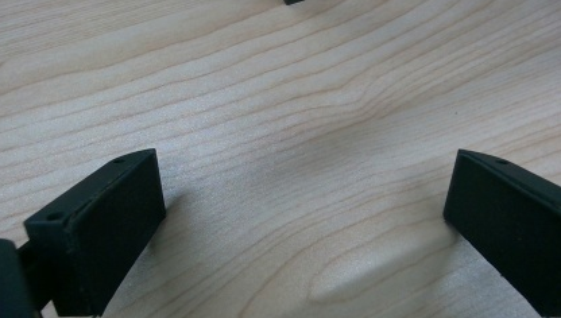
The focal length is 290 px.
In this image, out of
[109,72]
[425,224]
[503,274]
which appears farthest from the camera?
[109,72]

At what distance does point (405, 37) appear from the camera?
12.7cm

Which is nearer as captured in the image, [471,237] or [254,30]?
[471,237]

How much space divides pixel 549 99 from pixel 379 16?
7.5 centimetres

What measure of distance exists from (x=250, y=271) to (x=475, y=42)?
0.434ft

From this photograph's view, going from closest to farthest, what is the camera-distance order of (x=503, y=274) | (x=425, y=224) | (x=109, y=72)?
(x=503, y=274)
(x=425, y=224)
(x=109, y=72)

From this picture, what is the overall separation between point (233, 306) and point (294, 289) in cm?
1.8

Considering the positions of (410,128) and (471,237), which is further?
(410,128)

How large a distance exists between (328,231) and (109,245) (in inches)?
2.38

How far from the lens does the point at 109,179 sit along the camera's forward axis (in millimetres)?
64

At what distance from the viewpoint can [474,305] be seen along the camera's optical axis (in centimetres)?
8.4

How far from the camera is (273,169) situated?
10.1cm

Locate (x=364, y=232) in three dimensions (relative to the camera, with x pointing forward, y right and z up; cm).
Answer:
(9.3, 2.7, -2.3)

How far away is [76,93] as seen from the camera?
0.113m

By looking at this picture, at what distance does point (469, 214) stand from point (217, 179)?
2.96 inches

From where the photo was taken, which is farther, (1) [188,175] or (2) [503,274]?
(1) [188,175]

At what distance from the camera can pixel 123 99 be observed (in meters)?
0.113

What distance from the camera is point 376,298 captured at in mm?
85

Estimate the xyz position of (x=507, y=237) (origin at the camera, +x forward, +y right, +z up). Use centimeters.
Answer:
(6.6, 5.2, -1.8)

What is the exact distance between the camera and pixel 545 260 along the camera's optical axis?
58 mm

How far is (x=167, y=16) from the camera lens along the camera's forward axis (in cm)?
13.1

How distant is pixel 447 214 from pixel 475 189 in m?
0.022

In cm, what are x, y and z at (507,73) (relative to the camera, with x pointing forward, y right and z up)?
(12.0, 9.4, 3.5)
